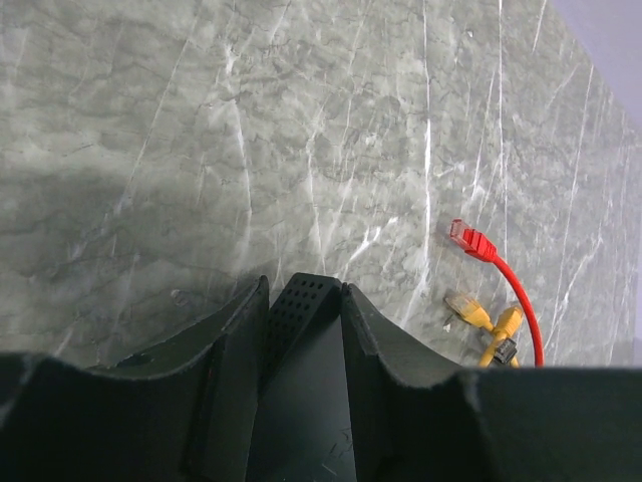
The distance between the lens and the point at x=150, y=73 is 127 mm.
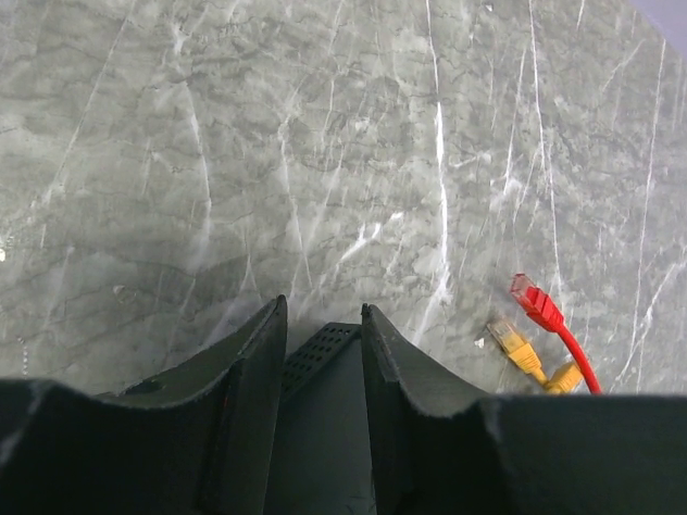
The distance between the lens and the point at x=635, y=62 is 373 mm.
